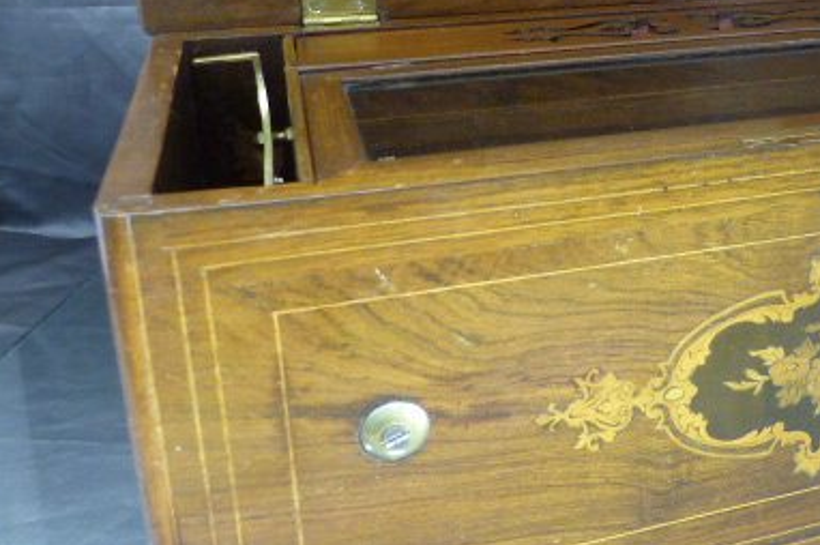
Could you estimate how far the floral marquetry inlay near [803, 365] is from the camera? Tell me briefly.
Answer:
Roughly 78cm.
